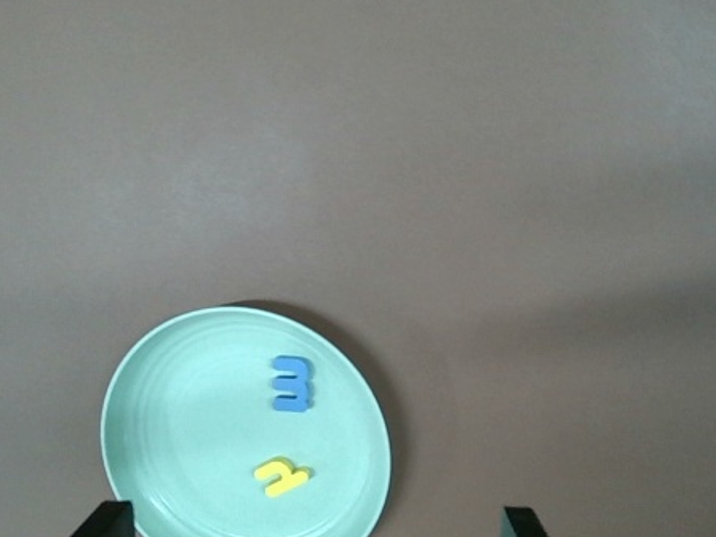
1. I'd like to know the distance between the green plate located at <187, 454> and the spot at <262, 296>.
0.130 metres
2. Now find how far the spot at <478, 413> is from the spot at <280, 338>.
0.140 metres
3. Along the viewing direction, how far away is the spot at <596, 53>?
0.367 metres
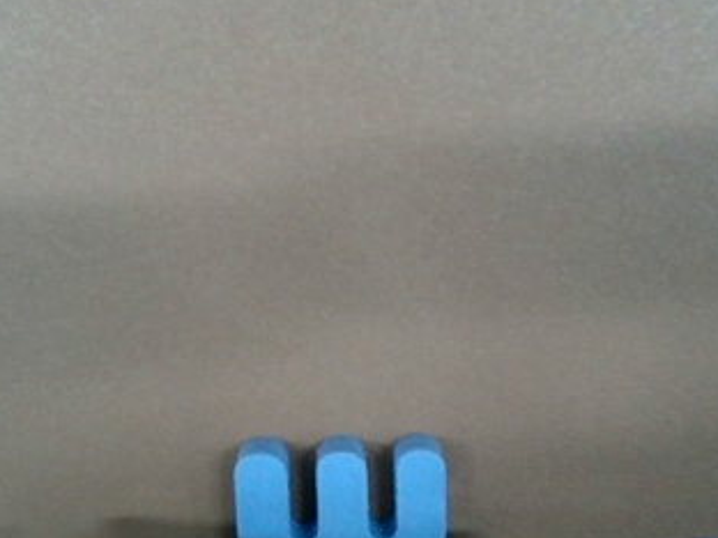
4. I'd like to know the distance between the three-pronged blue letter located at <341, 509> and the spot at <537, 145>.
0.071 metres
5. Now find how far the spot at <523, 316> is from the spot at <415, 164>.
0.032 metres
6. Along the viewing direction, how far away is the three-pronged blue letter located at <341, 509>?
0.155 metres
